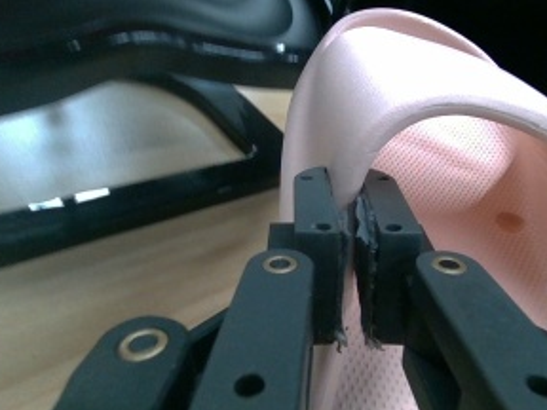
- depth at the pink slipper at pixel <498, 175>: 19.3 cm
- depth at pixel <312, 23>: 25.9 cm
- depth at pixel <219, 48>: 21.3 cm
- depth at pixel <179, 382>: 5.8 cm
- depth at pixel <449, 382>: 6.9 cm
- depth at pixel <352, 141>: 10.6 cm
